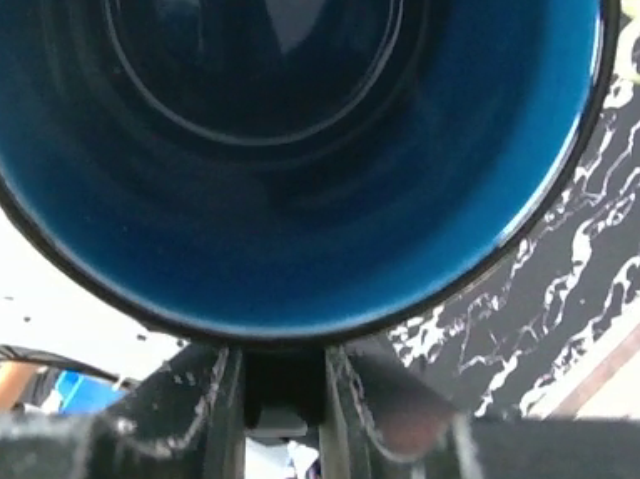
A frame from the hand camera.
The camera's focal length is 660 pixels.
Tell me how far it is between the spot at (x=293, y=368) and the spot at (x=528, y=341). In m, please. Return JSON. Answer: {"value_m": 0.392}
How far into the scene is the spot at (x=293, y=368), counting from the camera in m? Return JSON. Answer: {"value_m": 0.124}
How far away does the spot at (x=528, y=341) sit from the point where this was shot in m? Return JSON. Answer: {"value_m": 0.480}
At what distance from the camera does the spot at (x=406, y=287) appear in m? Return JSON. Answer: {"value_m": 0.111}
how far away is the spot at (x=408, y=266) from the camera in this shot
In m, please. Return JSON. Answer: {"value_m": 0.116}
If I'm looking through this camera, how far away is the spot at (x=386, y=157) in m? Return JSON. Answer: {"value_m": 0.138}
